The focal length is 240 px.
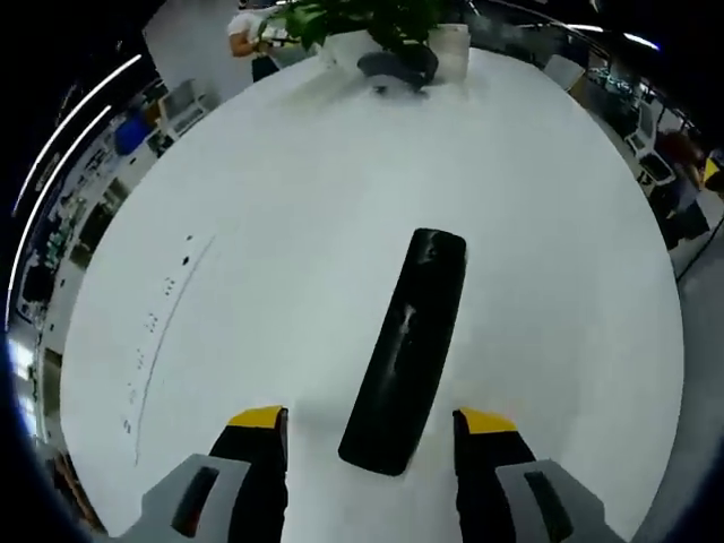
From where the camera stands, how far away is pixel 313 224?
19.2 cm

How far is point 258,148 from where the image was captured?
0.27 metres

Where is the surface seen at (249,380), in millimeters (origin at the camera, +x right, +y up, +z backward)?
(-87, -64, -144)

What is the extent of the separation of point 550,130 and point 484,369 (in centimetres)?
39.4

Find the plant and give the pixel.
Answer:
(373, 17)

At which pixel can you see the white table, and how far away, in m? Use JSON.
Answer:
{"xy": [283, 226], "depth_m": 0.196}

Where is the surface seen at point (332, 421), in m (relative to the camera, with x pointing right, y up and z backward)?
(-0.025, -0.081, -0.130)

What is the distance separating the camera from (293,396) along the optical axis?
138 mm

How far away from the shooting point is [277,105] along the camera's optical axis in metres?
0.35

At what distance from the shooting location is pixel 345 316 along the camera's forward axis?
0.16 metres

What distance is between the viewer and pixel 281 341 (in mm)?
154

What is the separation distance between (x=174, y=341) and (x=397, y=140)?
1.022 ft

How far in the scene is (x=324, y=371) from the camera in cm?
14.3

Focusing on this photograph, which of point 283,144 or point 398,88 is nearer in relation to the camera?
point 283,144

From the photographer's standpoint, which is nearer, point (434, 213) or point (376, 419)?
point (376, 419)

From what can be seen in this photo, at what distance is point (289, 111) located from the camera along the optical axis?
0.32 meters

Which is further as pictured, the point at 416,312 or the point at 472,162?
the point at 472,162

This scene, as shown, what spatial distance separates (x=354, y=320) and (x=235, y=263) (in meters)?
0.12

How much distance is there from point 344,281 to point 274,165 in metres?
0.19

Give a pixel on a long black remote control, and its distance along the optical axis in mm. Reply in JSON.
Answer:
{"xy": [408, 345], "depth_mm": 133}
